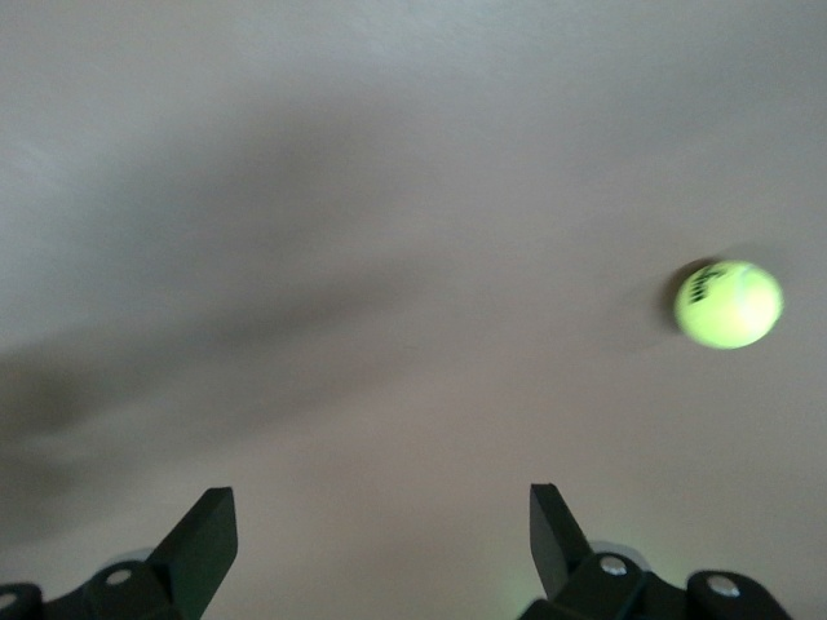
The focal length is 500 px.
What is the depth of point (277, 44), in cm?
31.9
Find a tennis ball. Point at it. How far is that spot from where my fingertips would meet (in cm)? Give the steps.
Where the fingertips would meet: pixel (383, 494), depth ≈ 16.4 cm
Tennis ball: pixel (730, 302), depth ≈ 37.2 cm
Ahead = object depth - fingertip depth = 37.2 - 16.4 = 20.8 cm
Right of the fingertips ≈ 24.7 cm
Down from the fingertips ≈ -6.7 cm
Straight-line distance = √(ahead² + right² + down²) = √(20.8² + 24.7² + (-6.7)²) = 33.0 cm
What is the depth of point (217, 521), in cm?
13.5
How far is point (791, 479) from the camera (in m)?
0.543
